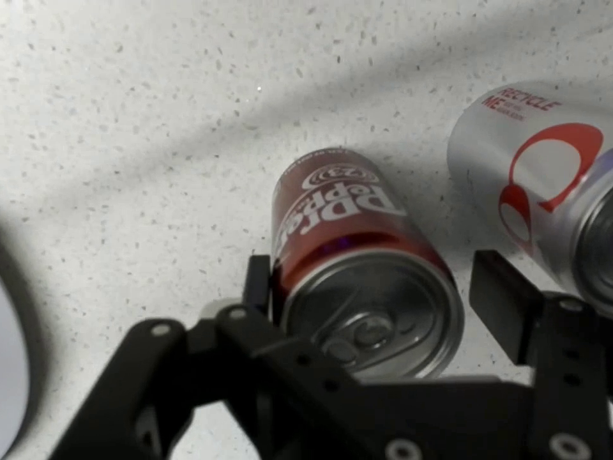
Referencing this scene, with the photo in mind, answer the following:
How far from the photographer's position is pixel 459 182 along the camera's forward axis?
0.219m

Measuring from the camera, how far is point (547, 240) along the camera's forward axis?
0.144 meters

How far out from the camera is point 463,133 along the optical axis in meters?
0.209

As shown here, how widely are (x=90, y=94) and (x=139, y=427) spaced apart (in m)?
0.164

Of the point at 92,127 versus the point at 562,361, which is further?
the point at 92,127

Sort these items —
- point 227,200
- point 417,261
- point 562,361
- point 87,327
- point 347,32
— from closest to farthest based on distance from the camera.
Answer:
point 562,361
point 417,261
point 347,32
point 227,200
point 87,327

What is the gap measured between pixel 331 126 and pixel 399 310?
106 mm

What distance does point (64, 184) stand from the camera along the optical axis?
0.216 metres

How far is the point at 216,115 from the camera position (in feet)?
0.684

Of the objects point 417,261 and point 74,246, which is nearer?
point 417,261

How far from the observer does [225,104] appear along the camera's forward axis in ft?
0.679

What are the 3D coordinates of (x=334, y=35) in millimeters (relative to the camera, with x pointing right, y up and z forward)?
(12, 83, 199)

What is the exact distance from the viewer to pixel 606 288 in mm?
135

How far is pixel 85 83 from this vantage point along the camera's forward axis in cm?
19.9

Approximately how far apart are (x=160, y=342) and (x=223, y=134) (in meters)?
0.127

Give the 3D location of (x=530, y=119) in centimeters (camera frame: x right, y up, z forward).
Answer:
(8.1, 4.0, 17.2)

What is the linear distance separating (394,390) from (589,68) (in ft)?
0.634

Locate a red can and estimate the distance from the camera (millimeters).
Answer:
[350,211], 152 millimeters

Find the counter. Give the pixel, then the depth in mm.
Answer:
[129,70], 198 mm
